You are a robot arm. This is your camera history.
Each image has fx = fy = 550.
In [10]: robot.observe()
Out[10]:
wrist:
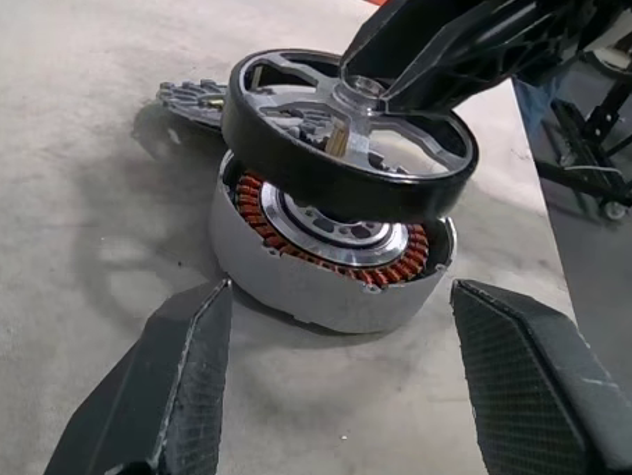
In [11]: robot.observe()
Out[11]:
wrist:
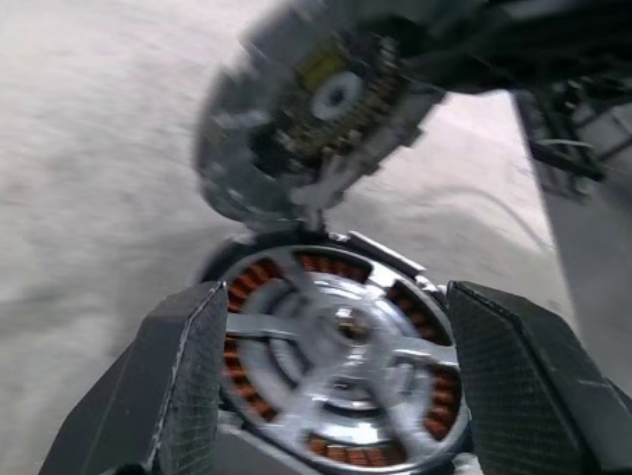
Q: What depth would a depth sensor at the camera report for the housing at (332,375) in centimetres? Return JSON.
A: {"value_cm": 13.6}
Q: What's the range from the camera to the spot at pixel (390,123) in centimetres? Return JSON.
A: {"value_cm": 16.3}
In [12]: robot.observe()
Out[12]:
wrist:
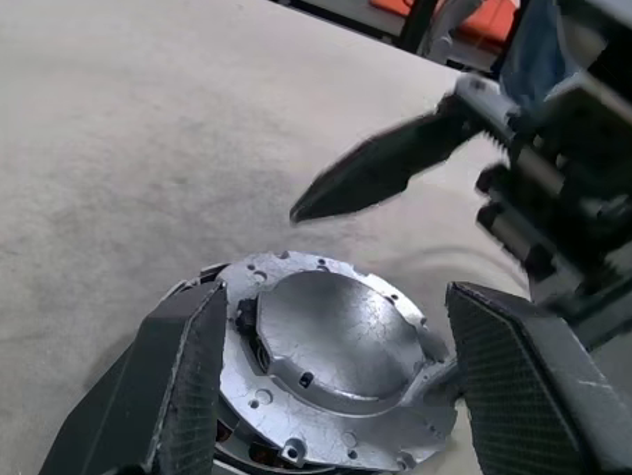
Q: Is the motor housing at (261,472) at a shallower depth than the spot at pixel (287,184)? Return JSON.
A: {"value": true}
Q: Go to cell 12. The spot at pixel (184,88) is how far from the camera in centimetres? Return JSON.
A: {"value_cm": 34.7}
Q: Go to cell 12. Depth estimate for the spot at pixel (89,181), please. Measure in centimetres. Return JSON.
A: {"value_cm": 24.9}
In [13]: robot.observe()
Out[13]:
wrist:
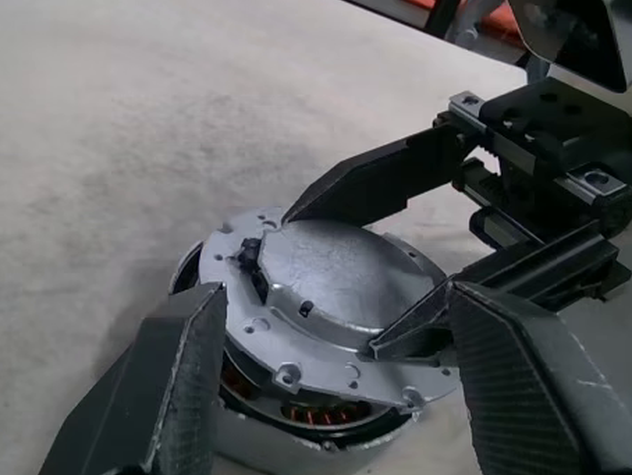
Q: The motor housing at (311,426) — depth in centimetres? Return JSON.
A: {"value_cm": 14.4}
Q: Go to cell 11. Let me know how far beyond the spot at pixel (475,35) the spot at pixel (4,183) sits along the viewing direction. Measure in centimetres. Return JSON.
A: {"value_cm": 3.3}
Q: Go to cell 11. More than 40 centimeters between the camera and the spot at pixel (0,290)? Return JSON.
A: {"value": false}
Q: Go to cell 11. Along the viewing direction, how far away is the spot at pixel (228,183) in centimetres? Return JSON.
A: {"value_cm": 16.0}
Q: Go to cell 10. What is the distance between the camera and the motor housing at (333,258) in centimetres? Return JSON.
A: {"value_cm": 17.5}
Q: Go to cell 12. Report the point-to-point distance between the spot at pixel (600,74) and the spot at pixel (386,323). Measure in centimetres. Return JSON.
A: {"value_cm": 9.8}
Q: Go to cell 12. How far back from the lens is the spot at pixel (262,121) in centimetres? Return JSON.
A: {"value_cm": 34.1}
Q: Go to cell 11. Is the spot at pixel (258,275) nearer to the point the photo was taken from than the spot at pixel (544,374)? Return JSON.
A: {"value": false}
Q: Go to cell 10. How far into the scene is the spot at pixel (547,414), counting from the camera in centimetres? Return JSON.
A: {"value_cm": 6.7}
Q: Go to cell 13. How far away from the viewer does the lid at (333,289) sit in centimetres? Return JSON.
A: {"value_cm": 16.7}
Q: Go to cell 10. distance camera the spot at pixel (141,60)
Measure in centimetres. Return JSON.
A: {"value_cm": 29.5}
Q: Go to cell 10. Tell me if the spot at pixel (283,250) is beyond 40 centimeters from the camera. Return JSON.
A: {"value": false}
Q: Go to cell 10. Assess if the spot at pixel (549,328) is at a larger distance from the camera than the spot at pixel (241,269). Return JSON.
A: {"value": false}
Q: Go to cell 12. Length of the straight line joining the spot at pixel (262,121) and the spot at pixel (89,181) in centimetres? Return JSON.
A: {"value_cm": 12.6}
